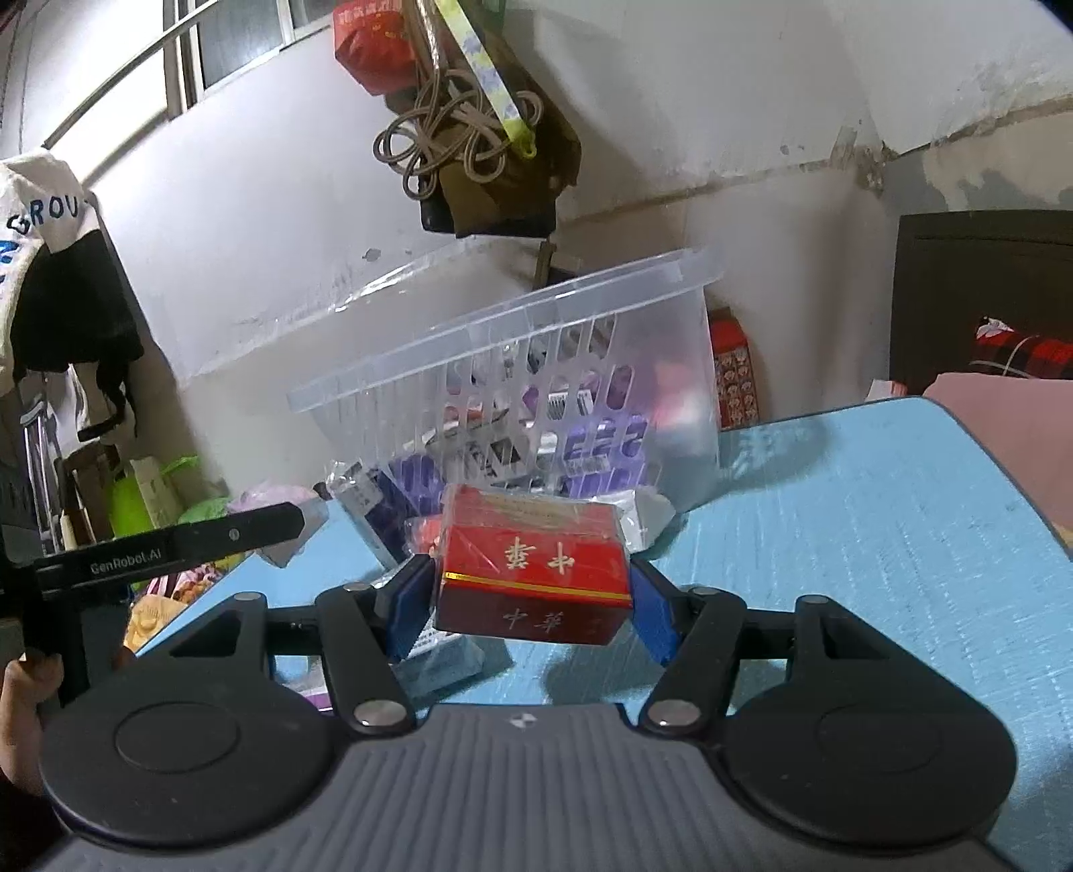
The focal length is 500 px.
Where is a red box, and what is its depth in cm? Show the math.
Location: (534, 571)
Endpoints: (436, 556), (629, 579)
Apparent size = √((629 - 436)² + (579 - 556)²) = 194 px
Real size ≈ 4.8 cm
Depth = focal length × real size / apparent size = 500 × 4.8 / 194 = 12.4 cm
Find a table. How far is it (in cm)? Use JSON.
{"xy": [872, 537], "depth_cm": 18.1}
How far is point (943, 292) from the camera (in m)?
0.714
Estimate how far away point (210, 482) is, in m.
1.120
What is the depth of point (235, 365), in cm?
102.1
